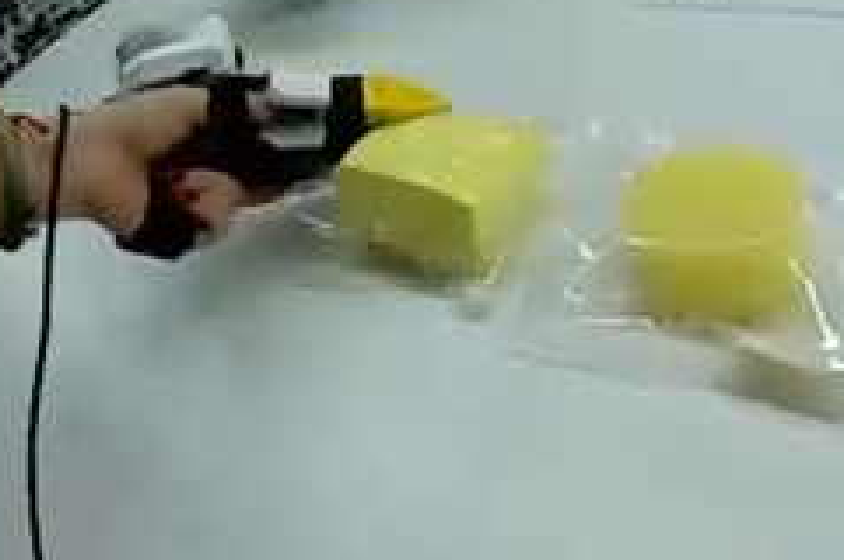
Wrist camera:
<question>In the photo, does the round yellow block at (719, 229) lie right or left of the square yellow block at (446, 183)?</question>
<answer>right</answer>
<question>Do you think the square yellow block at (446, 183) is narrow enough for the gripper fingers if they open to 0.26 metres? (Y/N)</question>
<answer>Y.</answer>
